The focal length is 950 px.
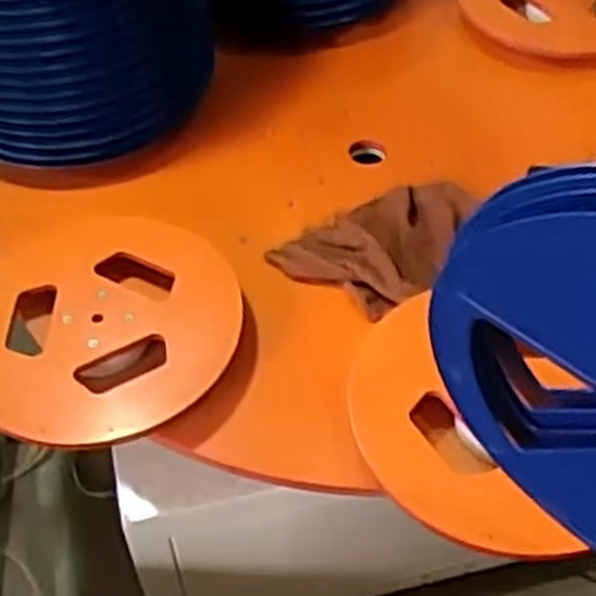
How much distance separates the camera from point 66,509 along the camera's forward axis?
1.262m

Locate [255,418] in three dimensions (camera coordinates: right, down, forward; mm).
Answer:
(-37, 105, 840)

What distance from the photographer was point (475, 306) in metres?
0.550

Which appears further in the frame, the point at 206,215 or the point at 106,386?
the point at 206,215

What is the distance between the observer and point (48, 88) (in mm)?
946

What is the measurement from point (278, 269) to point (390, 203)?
0.455ft

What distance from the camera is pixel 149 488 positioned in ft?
2.952

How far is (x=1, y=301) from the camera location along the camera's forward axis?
886mm

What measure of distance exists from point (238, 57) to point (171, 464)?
0.512 m

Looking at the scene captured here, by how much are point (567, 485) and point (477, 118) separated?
0.633 metres

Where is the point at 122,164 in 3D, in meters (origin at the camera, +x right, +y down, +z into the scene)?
(-0.197, -0.150, 1.051)

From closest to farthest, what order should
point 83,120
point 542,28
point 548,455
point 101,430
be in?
1. point 548,455
2. point 101,430
3. point 83,120
4. point 542,28

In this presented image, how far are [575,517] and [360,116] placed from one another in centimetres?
65.2

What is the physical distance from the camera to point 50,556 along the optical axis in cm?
123.1

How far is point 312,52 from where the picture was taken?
3.846ft

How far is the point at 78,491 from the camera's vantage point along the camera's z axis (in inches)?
50.11

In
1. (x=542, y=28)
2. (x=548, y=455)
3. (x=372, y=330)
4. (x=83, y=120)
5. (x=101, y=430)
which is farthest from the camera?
(x=542, y=28)

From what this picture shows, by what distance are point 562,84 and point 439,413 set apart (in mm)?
502

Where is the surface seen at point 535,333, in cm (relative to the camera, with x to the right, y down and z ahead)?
(13.3, 2.0, 54.1)

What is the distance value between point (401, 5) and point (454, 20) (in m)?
0.070

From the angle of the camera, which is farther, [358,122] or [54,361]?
[358,122]

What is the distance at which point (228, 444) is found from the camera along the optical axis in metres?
0.822

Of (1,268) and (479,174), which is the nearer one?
(1,268)
